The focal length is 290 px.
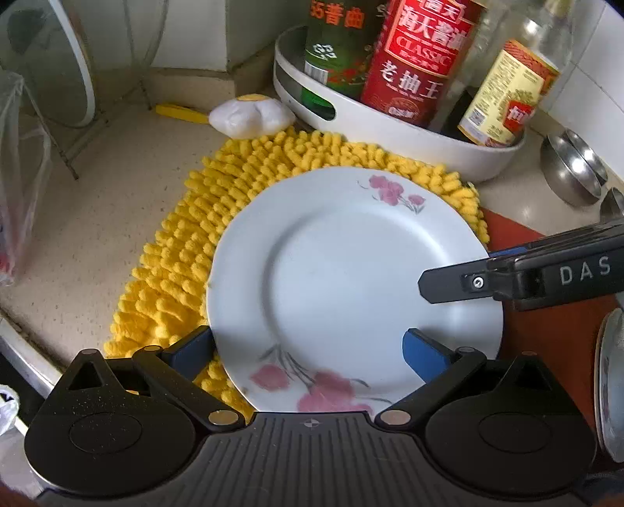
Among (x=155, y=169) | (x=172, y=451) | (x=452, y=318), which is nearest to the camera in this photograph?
(x=172, y=451)

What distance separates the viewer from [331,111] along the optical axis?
0.210 metres

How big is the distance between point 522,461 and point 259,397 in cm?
11.0

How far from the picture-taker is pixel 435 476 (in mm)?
41

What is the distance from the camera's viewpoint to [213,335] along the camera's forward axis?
0.431 feet

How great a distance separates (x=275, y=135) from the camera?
213 millimetres

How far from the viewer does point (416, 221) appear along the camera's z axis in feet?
0.583

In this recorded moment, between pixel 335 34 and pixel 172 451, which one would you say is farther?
pixel 335 34

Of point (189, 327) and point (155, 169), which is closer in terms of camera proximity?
point (189, 327)

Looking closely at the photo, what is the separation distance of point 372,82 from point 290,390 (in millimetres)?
209

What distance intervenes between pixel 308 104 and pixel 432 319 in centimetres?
19.2

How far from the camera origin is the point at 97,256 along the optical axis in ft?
0.566

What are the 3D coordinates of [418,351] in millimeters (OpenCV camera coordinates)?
(49, 40, 122)

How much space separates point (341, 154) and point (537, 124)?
0.439m

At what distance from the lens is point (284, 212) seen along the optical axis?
166 millimetres

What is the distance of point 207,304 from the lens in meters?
0.138

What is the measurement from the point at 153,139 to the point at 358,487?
296mm

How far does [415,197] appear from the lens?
0.585 feet

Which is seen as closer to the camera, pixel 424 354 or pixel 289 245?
pixel 424 354

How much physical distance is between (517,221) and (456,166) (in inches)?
4.17

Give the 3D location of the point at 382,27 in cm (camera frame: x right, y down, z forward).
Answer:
(4.9, -16.2, 14.8)

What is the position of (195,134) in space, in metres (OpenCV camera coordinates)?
(-0.107, -0.121, 0.240)

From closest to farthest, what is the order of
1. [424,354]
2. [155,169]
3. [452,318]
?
[424,354] < [452,318] < [155,169]
